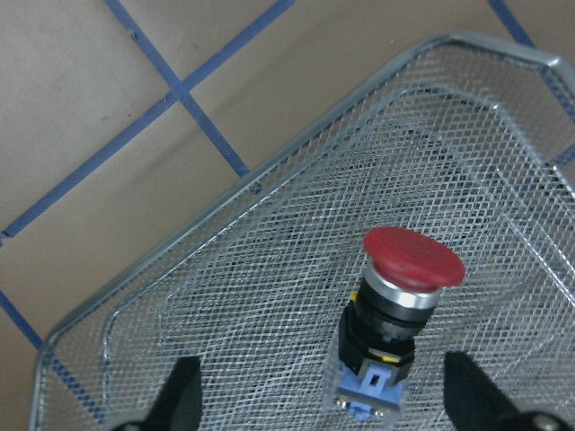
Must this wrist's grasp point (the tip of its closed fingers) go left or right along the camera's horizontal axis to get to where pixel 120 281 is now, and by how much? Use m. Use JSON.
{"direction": "left", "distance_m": 0.092}

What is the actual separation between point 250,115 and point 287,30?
72 mm

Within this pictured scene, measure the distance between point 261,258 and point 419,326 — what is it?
150 millimetres

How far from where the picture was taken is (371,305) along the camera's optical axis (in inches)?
7.97

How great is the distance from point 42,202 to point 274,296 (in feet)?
0.704

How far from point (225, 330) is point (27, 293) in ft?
0.610

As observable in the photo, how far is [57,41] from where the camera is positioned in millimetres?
338

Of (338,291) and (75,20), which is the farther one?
(75,20)

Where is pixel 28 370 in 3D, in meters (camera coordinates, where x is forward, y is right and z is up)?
(0.365, -0.234, -0.140)

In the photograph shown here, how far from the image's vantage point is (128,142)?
0.343 meters

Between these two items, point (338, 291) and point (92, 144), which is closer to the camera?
point (338, 291)

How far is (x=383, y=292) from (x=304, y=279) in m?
0.119

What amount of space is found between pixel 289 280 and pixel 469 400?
0.645 feet

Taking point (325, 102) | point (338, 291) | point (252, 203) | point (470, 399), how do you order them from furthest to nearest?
point (325, 102), point (338, 291), point (252, 203), point (470, 399)

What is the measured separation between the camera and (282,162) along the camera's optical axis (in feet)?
0.644

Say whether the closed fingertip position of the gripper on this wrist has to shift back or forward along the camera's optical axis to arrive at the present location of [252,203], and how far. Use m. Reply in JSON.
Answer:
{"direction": "forward", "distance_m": 0.057}

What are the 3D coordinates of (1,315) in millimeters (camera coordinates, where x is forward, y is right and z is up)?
(363, -256, -91)

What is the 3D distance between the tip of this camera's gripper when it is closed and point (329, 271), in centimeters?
15.1

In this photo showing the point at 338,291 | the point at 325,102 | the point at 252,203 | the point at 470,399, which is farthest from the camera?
the point at 325,102

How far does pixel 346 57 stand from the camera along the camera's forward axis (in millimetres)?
328

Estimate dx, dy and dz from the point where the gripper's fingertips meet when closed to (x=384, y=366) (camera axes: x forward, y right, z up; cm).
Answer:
(4.5, 3.4, -1.6)

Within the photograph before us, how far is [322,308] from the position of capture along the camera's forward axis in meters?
0.304

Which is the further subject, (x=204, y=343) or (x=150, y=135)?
(x=150, y=135)

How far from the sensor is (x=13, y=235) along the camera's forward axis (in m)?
0.356

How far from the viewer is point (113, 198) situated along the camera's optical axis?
13.70 inches

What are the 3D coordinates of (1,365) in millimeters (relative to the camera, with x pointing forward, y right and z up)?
(366, -259, -136)

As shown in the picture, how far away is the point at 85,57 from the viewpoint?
338mm
